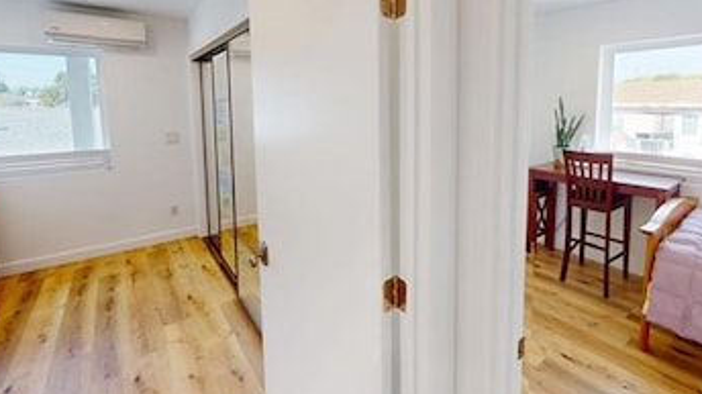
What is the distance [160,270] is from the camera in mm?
3599

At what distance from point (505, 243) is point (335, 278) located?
1.67 ft

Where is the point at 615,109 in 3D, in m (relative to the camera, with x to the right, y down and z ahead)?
(2.25, -0.75, 3.02)

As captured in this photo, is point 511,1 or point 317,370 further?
point 317,370

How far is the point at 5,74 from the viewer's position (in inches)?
133

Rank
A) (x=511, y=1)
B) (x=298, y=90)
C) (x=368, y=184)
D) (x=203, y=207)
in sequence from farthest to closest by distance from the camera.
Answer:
(x=203, y=207) → (x=298, y=90) → (x=368, y=184) → (x=511, y=1)

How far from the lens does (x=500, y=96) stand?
0.83 metres

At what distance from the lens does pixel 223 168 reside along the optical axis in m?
3.43

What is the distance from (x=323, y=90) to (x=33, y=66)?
3.46 metres

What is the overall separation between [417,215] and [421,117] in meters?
0.23

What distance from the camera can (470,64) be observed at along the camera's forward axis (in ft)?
2.85

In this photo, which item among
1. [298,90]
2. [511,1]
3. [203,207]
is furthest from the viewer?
[203,207]

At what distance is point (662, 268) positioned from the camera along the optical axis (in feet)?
6.60

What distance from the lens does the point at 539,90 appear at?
3.38 meters

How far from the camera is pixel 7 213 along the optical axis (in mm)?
3543

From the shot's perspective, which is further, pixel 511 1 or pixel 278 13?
pixel 278 13

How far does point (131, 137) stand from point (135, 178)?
0.38 metres

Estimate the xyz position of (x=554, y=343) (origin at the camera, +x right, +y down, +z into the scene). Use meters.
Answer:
(1.17, 0.80, 2.28)

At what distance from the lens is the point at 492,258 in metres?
0.94

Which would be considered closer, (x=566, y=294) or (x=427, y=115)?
(x=427, y=115)

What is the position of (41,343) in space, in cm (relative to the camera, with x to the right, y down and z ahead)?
(-171, 78, 270)

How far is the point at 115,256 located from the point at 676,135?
15.6 ft

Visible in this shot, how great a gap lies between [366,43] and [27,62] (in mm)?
3667
